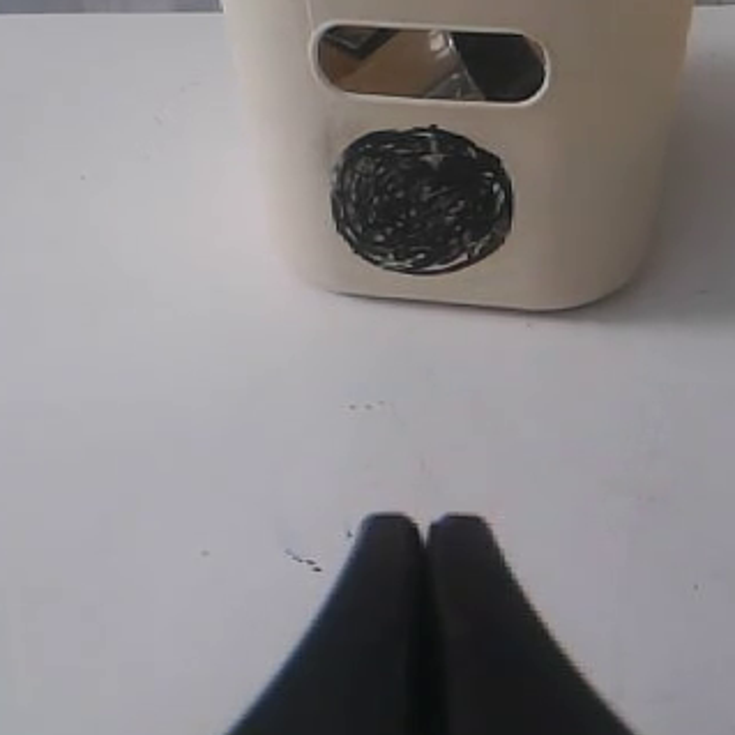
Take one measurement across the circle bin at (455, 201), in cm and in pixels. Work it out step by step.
Physical size ~ 15.4 cm
Opposite edges: (233, 50), (683, 50)
Apparent size = 683 - 233 = 450 px
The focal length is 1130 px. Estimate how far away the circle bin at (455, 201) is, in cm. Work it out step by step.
Depth = focal length * physical size / apparent size = 1130 * 15.4 / 450 = 38.7 cm
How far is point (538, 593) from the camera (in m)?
0.325
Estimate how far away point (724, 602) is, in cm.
32.0
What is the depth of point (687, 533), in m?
0.343
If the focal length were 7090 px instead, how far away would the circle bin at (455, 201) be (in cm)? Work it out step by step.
Depth = focal length * physical size / apparent size = 7090 * 15.4 / 450 = 242.6 cm
